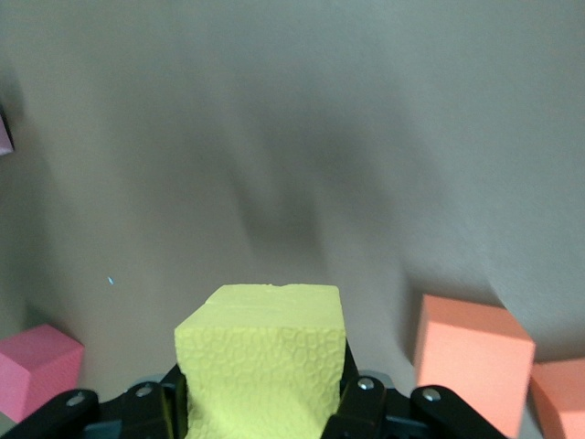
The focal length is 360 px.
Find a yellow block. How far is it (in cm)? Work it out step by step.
Location: (260, 351)
Opposite edges: (177, 361), (343, 361)
Apparent size = 343 - 177 = 166 px
Physical size ~ 5.7 cm
Distance = focal length * physical size / apparent size = 360 * 5.7 / 166 = 12.4 cm
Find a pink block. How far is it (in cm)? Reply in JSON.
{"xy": [39, 357], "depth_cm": 35.6}
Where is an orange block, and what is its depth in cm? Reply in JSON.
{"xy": [473, 349], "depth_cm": 22.1}
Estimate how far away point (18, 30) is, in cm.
37.9
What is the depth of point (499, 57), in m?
0.252
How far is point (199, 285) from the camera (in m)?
0.338
